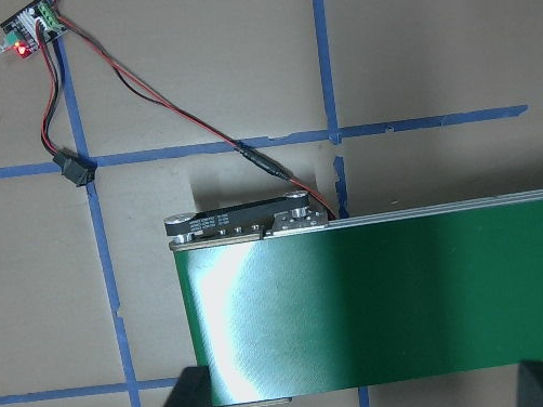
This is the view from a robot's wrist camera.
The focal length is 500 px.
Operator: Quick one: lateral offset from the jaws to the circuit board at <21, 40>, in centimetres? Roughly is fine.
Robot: 28 cm left
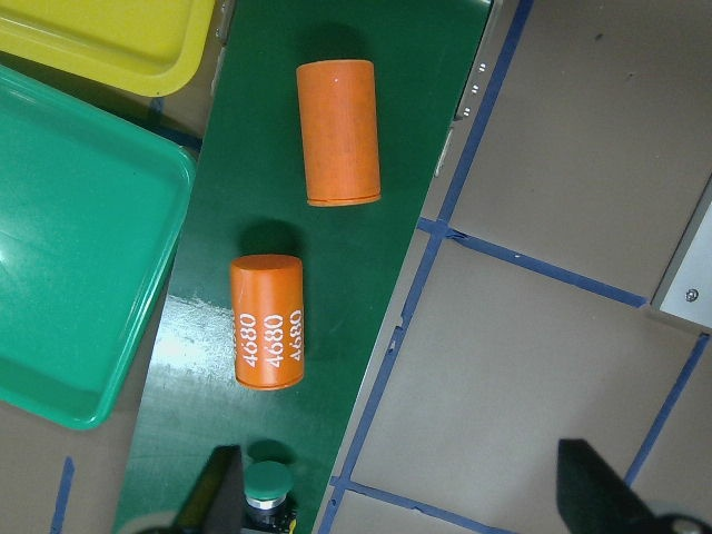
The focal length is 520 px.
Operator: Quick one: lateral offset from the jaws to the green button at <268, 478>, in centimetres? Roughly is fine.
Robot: 8 cm left
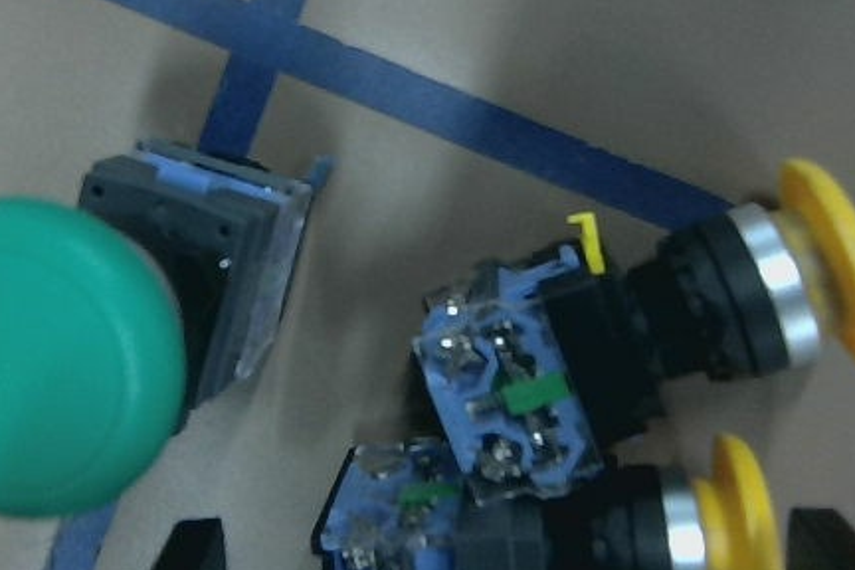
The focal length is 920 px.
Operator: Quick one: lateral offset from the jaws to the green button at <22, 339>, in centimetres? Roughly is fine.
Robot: 6 cm left
